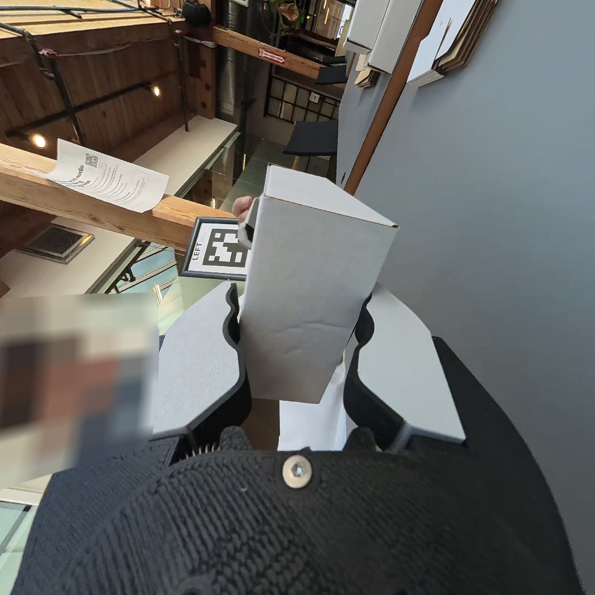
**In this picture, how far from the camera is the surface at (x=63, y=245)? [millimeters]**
2376 mm

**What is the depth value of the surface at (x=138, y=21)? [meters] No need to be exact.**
2.99 m

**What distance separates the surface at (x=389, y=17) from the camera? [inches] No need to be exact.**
18 in

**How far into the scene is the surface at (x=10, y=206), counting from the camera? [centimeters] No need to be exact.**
231 cm

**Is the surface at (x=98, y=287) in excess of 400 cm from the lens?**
no

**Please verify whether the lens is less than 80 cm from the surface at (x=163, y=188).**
no

